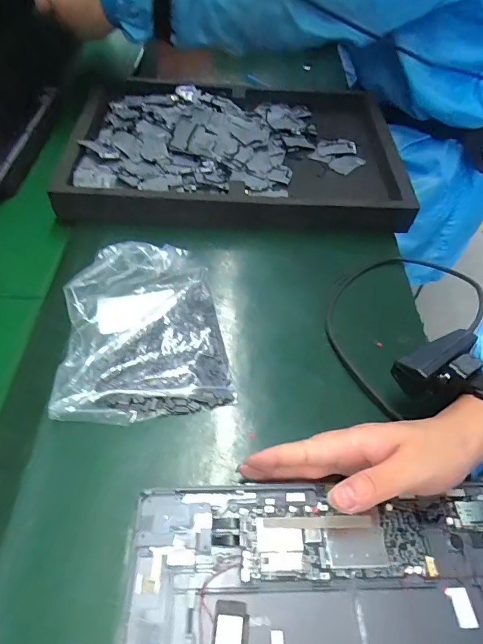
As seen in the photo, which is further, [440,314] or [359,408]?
[440,314]

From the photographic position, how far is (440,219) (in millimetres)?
761

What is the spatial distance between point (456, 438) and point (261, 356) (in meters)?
0.177

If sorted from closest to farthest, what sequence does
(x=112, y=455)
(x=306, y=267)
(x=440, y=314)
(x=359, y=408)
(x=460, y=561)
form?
1. (x=460, y=561)
2. (x=112, y=455)
3. (x=359, y=408)
4. (x=306, y=267)
5. (x=440, y=314)

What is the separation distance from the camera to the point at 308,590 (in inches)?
9.89

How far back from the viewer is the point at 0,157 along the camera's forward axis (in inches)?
21.31

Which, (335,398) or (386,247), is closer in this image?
(335,398)

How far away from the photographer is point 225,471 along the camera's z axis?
323 mm

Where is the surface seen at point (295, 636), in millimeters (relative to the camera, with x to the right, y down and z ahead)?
(31, 183, 237)

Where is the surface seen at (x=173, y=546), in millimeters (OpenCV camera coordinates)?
(-44, 146, 264)

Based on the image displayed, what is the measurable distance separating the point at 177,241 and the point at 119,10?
10.59 inches

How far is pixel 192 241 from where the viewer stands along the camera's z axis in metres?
0.479

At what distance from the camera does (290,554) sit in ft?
0.862

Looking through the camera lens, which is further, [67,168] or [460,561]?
[67,168]

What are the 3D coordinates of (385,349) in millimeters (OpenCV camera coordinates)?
(141, 27, 399)

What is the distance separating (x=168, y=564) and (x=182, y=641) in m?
0.041

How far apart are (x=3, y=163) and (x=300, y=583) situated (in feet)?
1.890

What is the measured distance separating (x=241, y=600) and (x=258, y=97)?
2.117 feet

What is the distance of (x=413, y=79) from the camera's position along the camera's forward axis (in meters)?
0.569

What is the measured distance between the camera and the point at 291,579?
254mm

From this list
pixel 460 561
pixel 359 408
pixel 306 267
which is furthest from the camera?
pixel 306 267

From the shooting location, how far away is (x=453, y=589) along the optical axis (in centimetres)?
25.5

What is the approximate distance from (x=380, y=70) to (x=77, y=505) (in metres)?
0.652
